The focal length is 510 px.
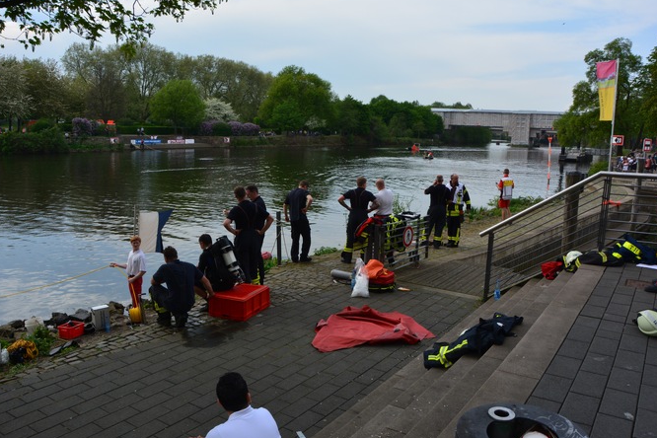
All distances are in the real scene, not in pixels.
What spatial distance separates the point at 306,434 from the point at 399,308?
375cm

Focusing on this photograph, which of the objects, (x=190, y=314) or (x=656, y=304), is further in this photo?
(x=190, y=314)

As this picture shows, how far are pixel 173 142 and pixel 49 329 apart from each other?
2838 inches

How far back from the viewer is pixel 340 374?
582 cm

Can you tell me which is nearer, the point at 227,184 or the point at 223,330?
the point at 223,330

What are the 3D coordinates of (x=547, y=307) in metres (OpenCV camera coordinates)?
(2.46, 0.99, 5.80)

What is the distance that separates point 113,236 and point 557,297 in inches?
620

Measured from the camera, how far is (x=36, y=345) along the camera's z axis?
22.3 feet

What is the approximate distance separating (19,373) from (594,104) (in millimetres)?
55300

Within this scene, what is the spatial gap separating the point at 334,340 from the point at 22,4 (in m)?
6.01

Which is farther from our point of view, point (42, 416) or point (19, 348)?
point (19, 348)

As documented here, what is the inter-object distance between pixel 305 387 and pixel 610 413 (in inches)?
118

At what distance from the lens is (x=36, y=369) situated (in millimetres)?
6044

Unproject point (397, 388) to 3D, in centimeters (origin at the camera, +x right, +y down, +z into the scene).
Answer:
(70, 173, 527)

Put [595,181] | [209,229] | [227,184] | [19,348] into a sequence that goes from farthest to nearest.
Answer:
1. [227,184]
2. [209,229]
3. [595,181]
4. [19,348]

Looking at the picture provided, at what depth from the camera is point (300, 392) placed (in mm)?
5398

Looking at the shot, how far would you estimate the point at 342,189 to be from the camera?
33942 mm

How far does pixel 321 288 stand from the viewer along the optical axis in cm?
931

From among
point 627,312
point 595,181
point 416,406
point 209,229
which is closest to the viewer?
point 416,406

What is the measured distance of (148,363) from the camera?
6130mm

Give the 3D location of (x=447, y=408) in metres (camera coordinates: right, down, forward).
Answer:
(0.95, 1.52, 4.12)

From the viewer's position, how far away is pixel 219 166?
48.9 m

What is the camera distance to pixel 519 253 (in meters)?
10.3
